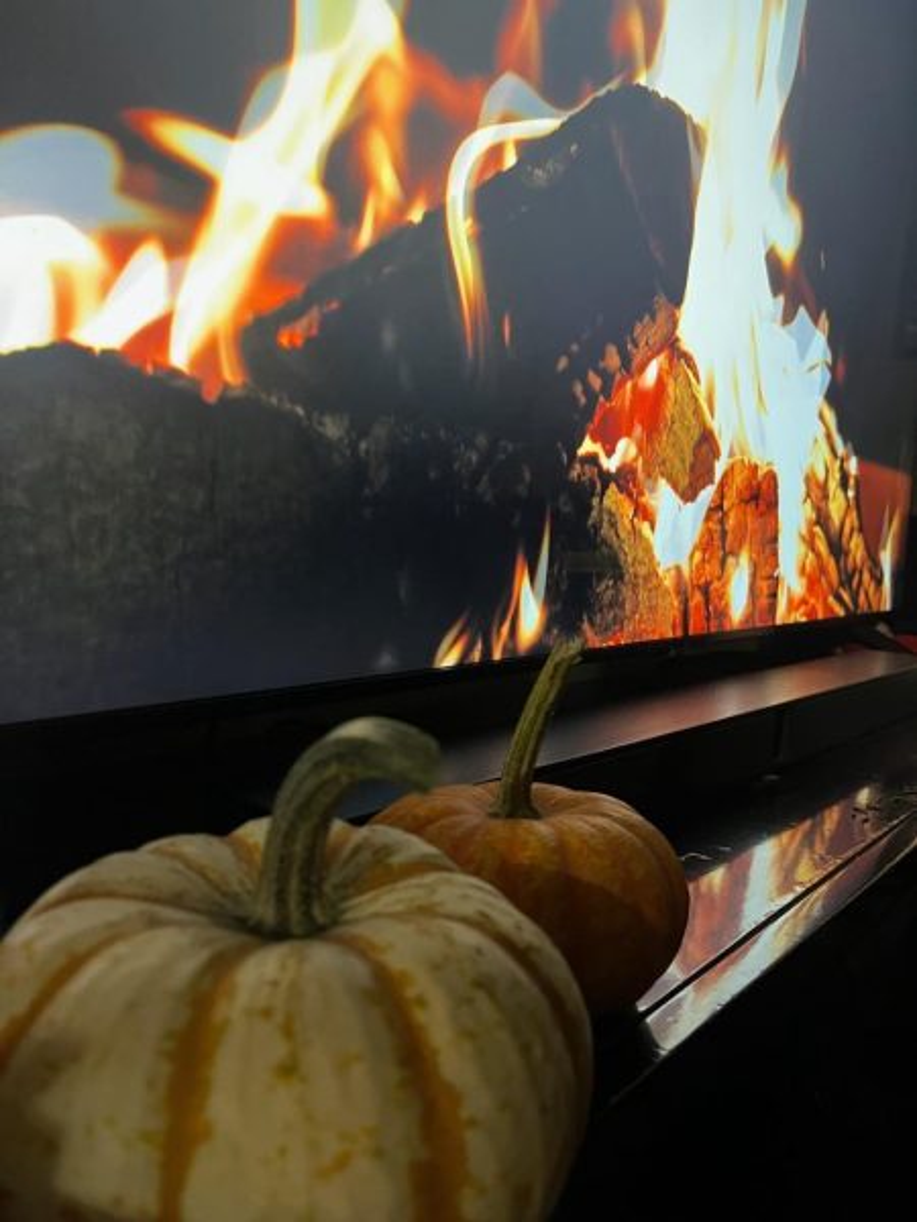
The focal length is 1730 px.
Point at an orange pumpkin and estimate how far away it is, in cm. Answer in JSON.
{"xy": [563, 858], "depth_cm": 39.7}
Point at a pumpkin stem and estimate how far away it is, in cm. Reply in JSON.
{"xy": [314, 813], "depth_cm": 31.5}
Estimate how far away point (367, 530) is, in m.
0.540
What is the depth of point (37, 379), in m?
0.436
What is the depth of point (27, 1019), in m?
0.308
